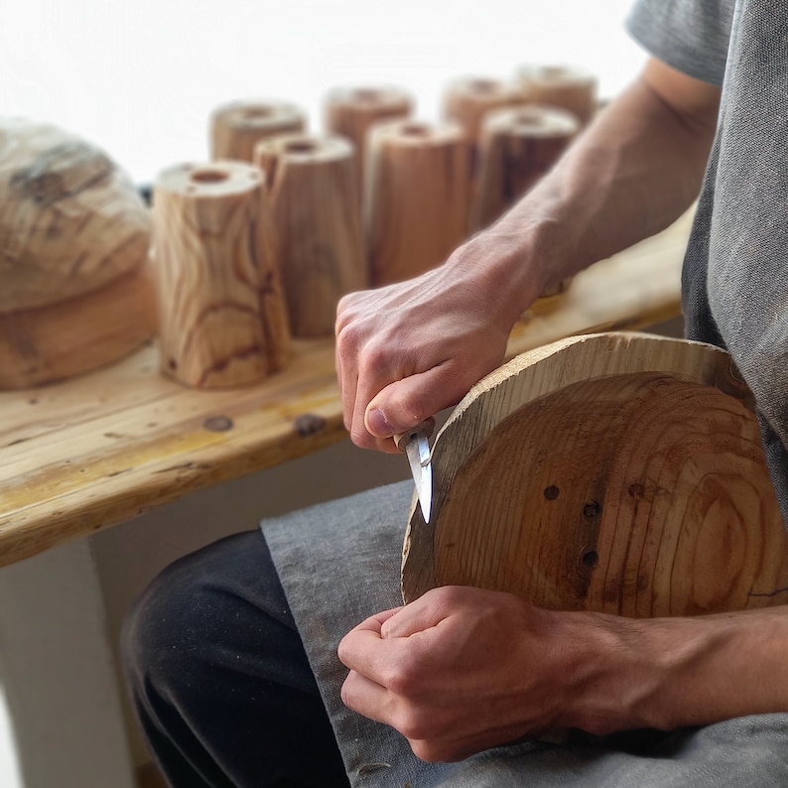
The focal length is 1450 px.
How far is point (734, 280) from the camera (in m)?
0.758
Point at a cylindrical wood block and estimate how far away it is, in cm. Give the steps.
Pixel: (216, 276)
Endpoints: (204, 165), (228, 385)
Size in the image = √((228 - 204)² + (385 - 165)²) = 221 px
True size ≈ 15.8 cm
Distance from the camera = focal length · true size / size in the image = 1450 · 15.8 / 221 = 103.7 cm
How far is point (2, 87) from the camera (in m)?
1.190
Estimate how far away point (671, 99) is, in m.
0.965
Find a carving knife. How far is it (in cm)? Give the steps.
Pixel: (420, 461)
Endpoints: (415, 427), (428, 522)
Size in the image = √((428 - 415)² + (522 - 427)²) = 96 px
True size ≈ 5.0 cm
Distance from the camera = focal length · true size / size in the image = 1450 · 5.0 / 96 = 75.5 cm
